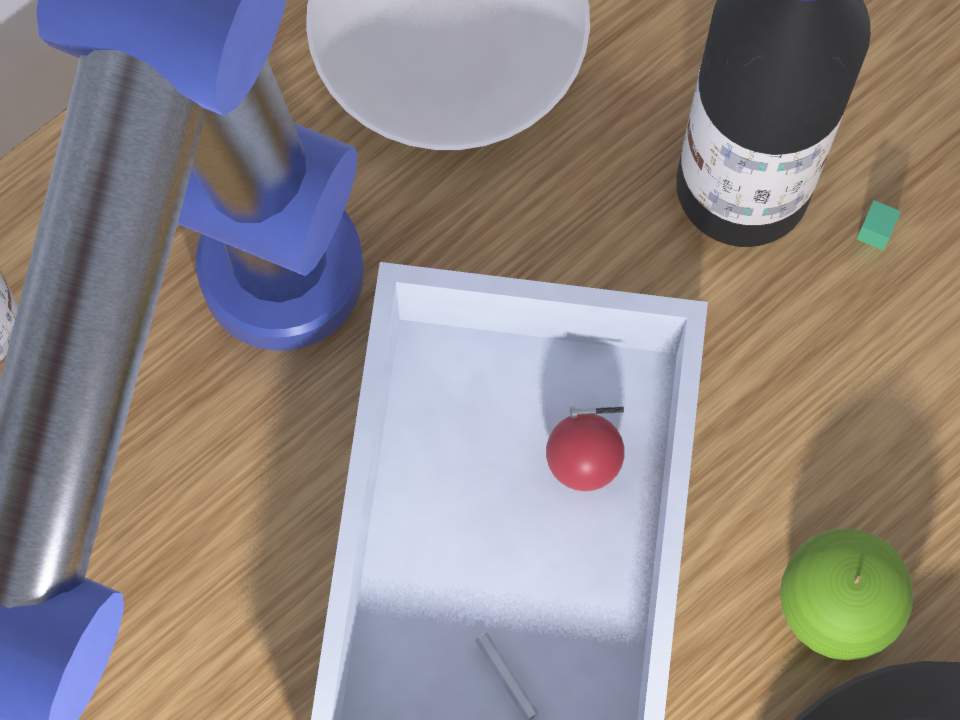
- How far from the camera would you say pixel (321, 559) is?
Options: 2.50 m | 1.42 m | 0.81 m
- 1.42 m
- What is the distance between the camera and the block located at (878, 225)?
Options: 1.46 m | 0.82 m
- 1.46 m
- What's the camera's distance to the bolt located at (594, 411)?
Options: 1.40 m | 0.77 m
- 1.40 m
- How far off is pixel (350, 52) from whoever took this picture?
Options: 0.88 m | 1.51 m
- 1.51 m
